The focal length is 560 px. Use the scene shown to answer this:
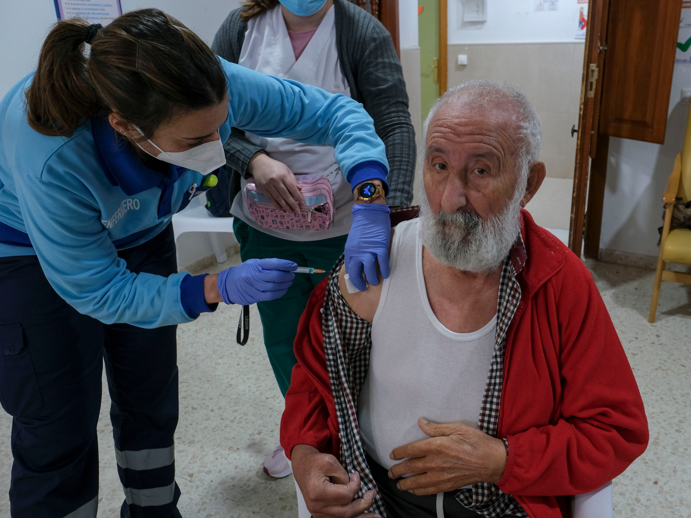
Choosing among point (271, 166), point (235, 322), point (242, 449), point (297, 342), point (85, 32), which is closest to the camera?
point (85, 32)

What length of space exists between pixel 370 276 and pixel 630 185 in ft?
8.86

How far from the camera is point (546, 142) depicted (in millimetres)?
5430

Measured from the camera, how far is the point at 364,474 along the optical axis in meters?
1.16

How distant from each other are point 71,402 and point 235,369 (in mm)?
1364

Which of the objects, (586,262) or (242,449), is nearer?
(242,449)

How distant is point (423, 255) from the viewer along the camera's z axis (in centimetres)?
120

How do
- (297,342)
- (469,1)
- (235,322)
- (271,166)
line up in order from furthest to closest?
(469,1), (235,322), (271,166), (297,342)

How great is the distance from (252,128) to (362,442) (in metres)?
0.80

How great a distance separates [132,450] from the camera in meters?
1.51

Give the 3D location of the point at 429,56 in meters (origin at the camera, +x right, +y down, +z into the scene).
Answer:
(0.83, -2.00, 5.53)

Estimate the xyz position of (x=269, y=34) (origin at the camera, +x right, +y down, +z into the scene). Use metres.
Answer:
(-0.22, -0.64, 1.58)

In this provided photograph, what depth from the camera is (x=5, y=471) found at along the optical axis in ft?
6.68

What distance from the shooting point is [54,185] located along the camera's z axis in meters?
1.03

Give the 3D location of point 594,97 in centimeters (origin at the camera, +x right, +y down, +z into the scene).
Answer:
(133, -86, 299)

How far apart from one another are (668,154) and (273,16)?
2522mm

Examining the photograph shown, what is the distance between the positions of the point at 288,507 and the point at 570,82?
15.1ft

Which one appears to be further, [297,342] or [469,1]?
[469,1]

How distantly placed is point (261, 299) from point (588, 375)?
66 centimetres

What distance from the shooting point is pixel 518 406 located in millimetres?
1058

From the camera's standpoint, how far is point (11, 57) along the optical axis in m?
2.51

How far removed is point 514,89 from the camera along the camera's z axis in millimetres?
1079

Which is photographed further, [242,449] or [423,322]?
[242,449]
